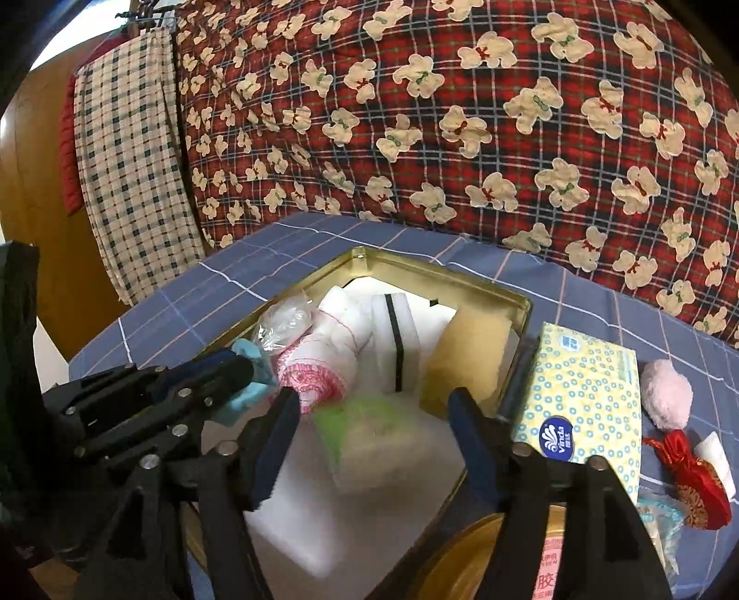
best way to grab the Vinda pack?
Grip it gently across its narrower sides, since the soft wrapper can crush or tear.
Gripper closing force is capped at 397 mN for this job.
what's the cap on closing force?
It's capped at 397 mN.
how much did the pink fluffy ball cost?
Can't tell its price from a photo.
Estimate how far from the lens the gold tin at [462, 277] is.
10.1 in
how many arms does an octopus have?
Eight
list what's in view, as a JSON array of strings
["black gripper", "gold-rimmed rectangular tray", "tan sponge-like block", "white block with a dark stripe", "red and white cloth bundle", "clear crumpled plastic", "light blue soft item", "green and white packet", "Vinda tissue pack", "pink fluffy ball", "red drawstring pouch", "round gold tin", "blue checked cloth", "bear-print plaid fabric", "checked towel"]
